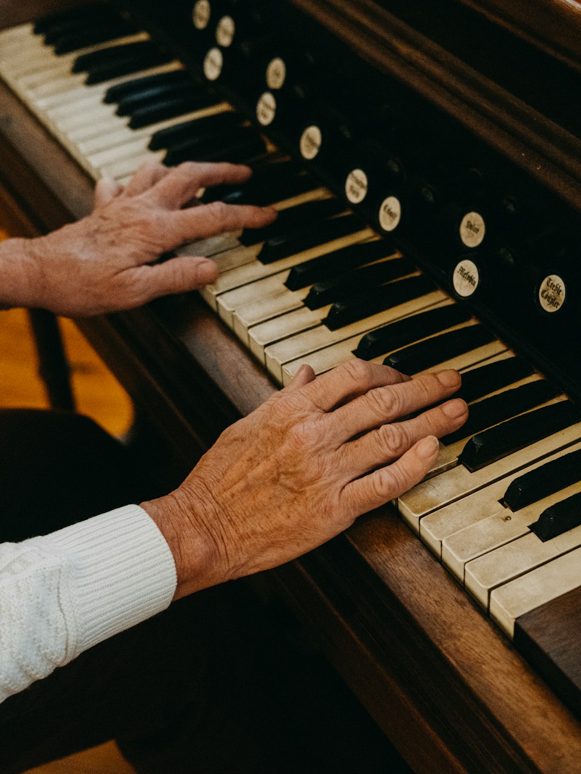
**How far is the black piano key at (503,407) from me, looking through this camera?**
Approximately 79.0 cm

**How much jaw opening does the ribbed cuff at (114,573) require?**
Approximately 8.8 cm

**i need the depth for the ribbed cuff at (114,573)**
Approximately 75.9 cm

**The white piano key at (339,335) is how far from the camera?**
Approximately 86.4 cm

